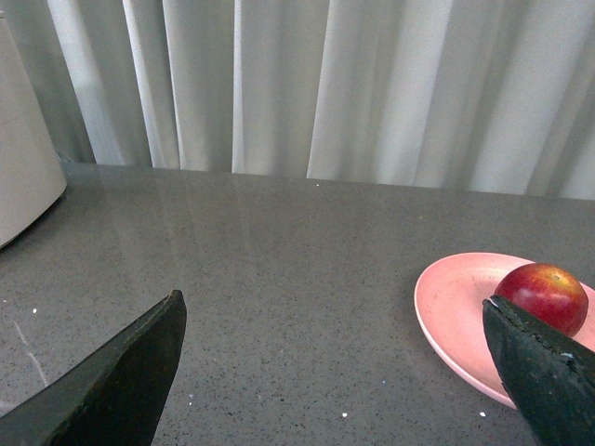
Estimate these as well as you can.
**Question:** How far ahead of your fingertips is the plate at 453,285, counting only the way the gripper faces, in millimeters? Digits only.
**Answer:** 285

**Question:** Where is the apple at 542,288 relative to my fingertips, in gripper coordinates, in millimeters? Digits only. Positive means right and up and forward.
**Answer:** (237, -166, 210)

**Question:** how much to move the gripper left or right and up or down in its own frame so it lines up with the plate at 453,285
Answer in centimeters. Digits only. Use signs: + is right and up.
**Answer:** (18.6, -22.2)

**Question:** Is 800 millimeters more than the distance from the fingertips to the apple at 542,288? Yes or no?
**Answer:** yes

